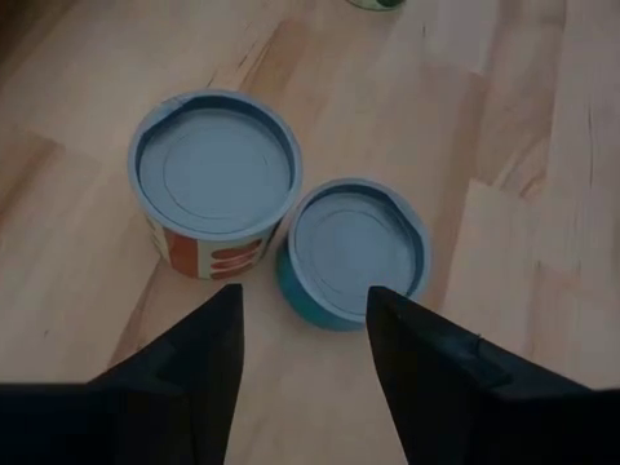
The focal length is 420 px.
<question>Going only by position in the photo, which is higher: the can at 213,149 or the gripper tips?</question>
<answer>the can at 213,149</answer>
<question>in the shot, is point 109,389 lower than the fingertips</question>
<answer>yes</answer>
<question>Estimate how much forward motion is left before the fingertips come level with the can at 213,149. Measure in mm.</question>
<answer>approximately 73 mm</answer>
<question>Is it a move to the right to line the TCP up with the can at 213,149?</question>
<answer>no</answer>
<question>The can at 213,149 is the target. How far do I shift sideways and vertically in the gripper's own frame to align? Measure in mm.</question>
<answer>35 mm to the left, 31 mm up</answer>
